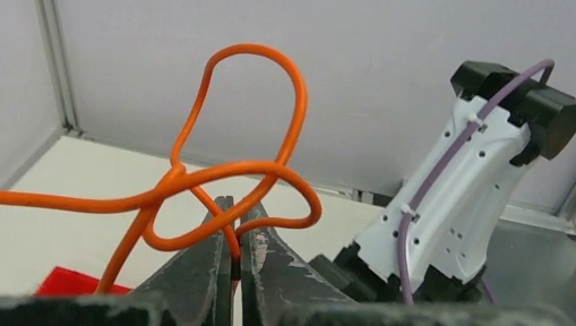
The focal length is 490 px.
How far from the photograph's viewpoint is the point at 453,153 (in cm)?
44.3

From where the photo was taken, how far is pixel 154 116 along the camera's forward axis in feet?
3.313

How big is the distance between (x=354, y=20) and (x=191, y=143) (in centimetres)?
43.3

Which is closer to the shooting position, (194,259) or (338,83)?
(194,259)

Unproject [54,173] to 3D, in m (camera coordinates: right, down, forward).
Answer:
(-0.449, 0.021, 0.904)

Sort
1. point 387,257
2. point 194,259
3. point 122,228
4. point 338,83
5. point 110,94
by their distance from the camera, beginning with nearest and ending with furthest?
point 194,259 → point 387,257 → point 122,228 → point 338,83 → point 110,94

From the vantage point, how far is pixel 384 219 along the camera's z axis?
461 mm

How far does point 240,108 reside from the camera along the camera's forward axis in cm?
95.6

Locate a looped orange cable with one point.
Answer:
(246,46)

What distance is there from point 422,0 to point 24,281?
75.3 cm

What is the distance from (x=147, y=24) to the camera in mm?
879

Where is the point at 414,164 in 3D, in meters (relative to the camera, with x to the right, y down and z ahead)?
(0.240, 0.002, 0.964)

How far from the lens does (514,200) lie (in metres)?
0.961

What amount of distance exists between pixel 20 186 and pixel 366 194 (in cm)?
66.3

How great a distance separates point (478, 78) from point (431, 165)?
88 mm

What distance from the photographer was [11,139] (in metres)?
0.879

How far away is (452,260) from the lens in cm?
61.1

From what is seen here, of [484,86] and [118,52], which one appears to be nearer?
[484,86]
